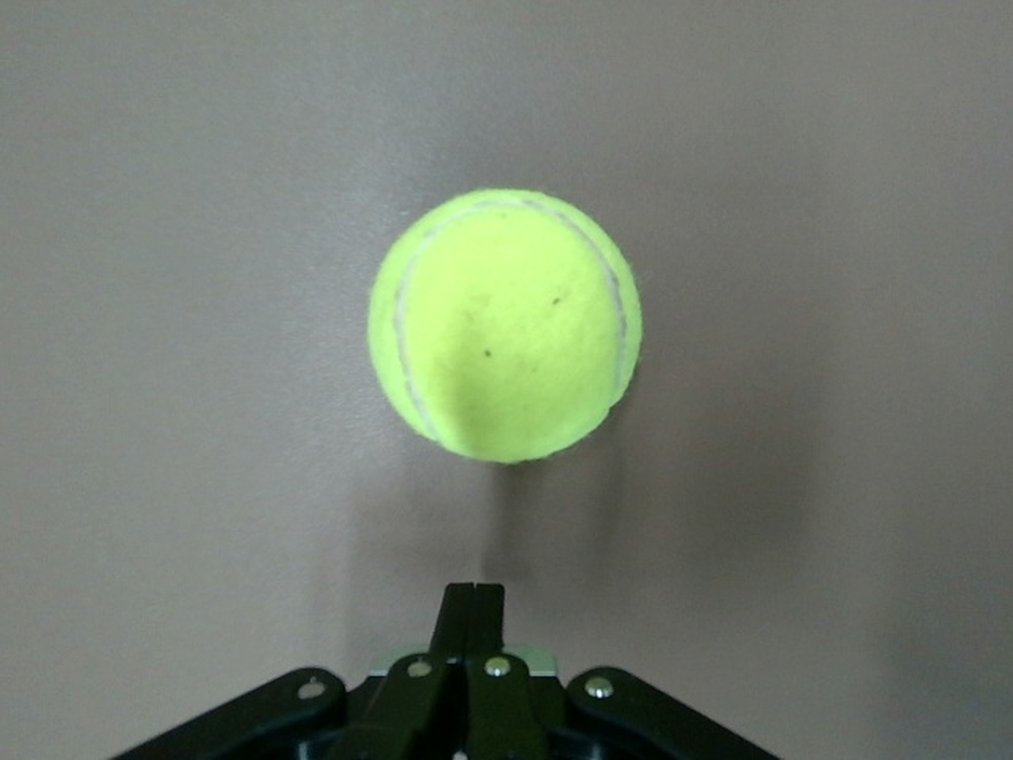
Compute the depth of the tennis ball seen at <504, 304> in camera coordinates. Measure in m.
Roughly 0.129m from the viewpoint.
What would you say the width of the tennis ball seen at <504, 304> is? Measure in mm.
Something like 65mm.
